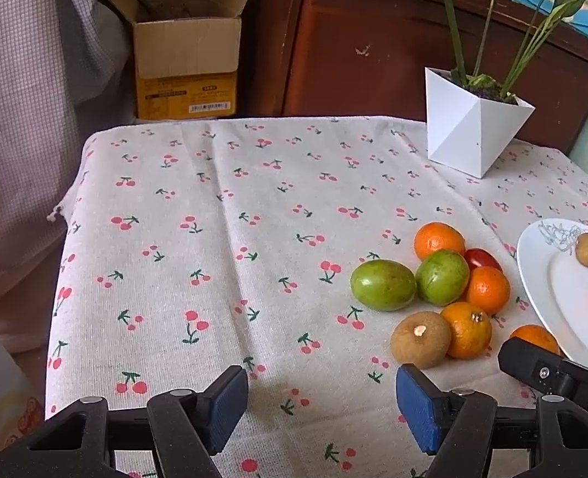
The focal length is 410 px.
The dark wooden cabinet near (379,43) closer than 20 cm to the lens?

no

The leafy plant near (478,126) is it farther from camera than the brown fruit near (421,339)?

yes

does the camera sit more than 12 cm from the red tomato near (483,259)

yes

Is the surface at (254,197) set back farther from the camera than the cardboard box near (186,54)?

no

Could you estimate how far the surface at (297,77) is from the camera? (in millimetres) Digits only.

372

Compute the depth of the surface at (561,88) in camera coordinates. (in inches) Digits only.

17.0

